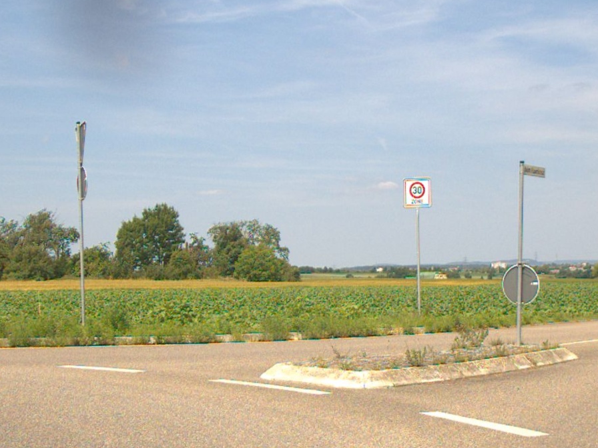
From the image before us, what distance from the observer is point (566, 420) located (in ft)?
31.9

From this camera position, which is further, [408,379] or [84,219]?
[84,219]

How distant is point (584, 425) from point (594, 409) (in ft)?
3.36

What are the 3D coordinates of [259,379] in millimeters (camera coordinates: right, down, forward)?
(-484, 1823, 13326)

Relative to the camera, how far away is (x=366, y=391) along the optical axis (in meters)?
11.9

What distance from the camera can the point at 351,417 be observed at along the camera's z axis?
9749 millimetres

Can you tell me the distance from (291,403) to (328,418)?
1.11 m

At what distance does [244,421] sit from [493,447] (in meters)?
2.26

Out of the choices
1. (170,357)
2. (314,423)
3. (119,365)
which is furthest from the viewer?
(170,357)

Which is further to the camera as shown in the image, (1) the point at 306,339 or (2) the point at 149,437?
(1) the point at 306,339

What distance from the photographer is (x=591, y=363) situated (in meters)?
15.8

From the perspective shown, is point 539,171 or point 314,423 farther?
point 539,171

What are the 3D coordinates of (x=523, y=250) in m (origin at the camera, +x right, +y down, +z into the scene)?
(3.46, 0.39, 16.58)

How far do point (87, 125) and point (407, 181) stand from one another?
8.95 m

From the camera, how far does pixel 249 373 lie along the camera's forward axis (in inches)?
547

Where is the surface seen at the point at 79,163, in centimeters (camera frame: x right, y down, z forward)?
(-406, -108, 1992)

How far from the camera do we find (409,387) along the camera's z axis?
12298 millimetres

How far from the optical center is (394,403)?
10914 mm

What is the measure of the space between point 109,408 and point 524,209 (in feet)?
27.9

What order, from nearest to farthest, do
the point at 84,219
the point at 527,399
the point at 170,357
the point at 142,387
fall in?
the point at 527,399
the point at 142,387
the point at 170,357
the point at 84,219

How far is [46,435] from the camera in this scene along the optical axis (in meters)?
8.59

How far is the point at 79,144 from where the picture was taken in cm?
2000

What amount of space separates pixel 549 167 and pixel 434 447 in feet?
32.3
